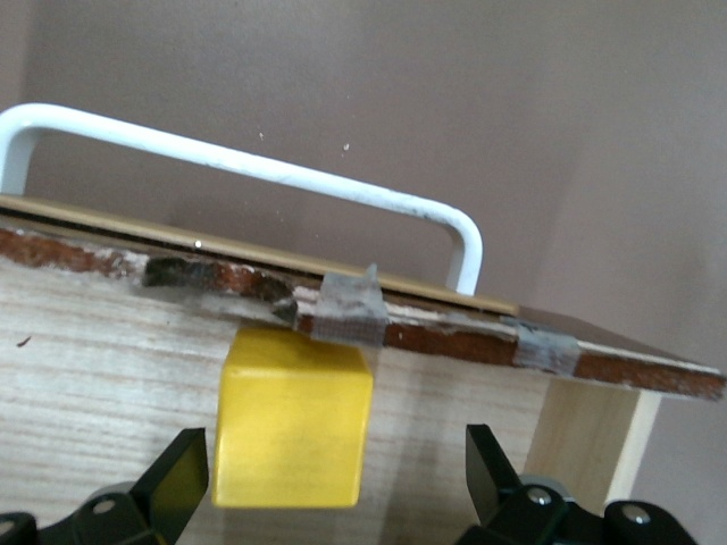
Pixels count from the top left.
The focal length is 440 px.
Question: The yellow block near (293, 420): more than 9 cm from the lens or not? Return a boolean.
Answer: true

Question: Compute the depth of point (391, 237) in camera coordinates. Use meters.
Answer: 0.307 m

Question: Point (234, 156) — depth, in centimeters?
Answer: 14.8 cm

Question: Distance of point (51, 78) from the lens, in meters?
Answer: 0.254 m

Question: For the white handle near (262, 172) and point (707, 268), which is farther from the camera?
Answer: point (707, 268)

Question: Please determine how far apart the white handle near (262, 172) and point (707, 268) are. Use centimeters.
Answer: 37.6 cm

